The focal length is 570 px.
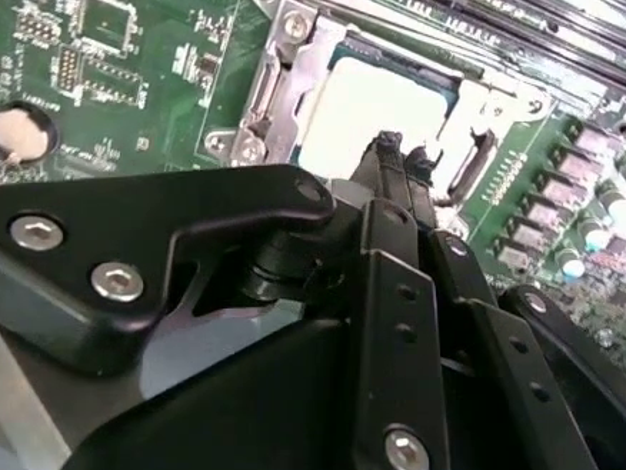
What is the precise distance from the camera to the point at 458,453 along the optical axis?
0.075 metres

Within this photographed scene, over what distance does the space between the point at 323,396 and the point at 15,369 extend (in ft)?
0.125

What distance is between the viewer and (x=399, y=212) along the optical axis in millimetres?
125

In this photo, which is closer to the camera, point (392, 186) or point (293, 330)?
point (293, 330)

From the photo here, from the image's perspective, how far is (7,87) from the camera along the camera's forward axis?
0.660ft

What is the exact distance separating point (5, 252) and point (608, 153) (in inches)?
7.30

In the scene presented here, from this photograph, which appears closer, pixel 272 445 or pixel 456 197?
pixel 272 445

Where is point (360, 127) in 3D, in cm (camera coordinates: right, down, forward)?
(1.6, -3.5, 18.6)

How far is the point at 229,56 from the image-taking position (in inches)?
7.29

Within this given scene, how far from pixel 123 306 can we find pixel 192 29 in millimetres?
135

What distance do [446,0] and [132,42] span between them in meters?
0.102

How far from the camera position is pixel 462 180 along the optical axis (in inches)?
7.73

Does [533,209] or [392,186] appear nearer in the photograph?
[392,186]

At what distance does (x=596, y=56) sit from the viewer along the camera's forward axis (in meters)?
0.169

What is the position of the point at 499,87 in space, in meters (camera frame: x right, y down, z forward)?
(0.060, -0.048, 0.179)

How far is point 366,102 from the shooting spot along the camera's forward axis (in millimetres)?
181

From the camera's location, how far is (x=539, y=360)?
0.292 feet

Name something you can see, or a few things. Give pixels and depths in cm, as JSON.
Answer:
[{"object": "cpu cover", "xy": [276, 87], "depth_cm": 18.3}]
